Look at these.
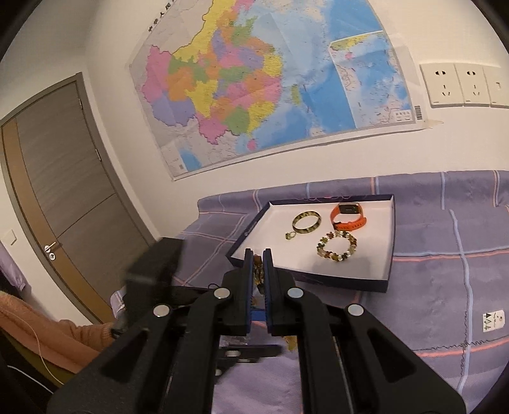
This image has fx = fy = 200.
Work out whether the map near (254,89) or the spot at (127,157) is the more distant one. The spot at (127,157)
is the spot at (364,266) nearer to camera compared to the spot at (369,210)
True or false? True
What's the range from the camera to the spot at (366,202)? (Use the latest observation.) 34 cm
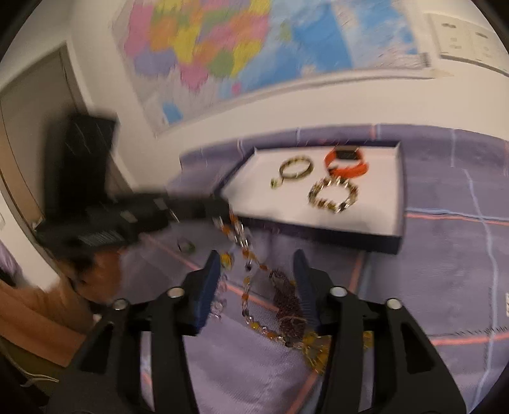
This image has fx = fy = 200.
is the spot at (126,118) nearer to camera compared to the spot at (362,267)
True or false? False
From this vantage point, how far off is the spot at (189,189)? 47 cm
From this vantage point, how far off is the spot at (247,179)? 39 cm
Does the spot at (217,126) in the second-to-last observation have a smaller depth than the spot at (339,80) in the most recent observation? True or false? False
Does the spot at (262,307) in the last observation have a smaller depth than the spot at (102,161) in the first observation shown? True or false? True
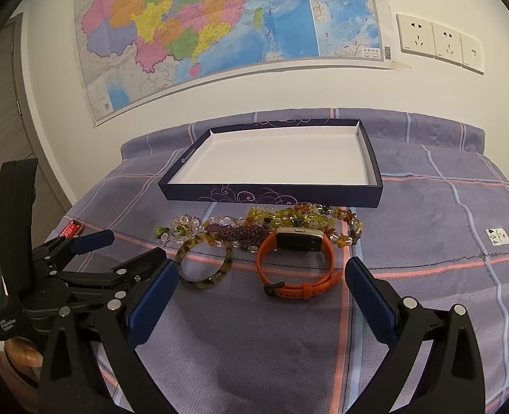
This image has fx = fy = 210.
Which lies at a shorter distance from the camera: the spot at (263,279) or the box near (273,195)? The spot at (263,279)
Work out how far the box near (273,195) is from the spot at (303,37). 33 cm
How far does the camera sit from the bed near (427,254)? 14 cm
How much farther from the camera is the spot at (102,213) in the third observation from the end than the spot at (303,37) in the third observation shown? 87 cm
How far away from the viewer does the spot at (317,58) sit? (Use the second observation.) 28 cm
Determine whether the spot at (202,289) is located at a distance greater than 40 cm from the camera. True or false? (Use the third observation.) False
